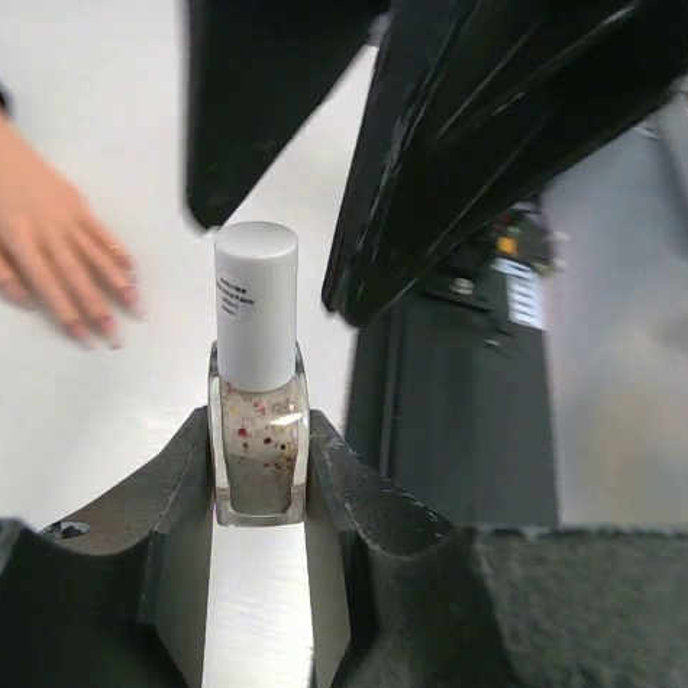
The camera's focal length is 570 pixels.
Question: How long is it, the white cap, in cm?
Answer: 3.3

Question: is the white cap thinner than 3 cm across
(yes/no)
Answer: yes

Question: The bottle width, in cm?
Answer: 2.0

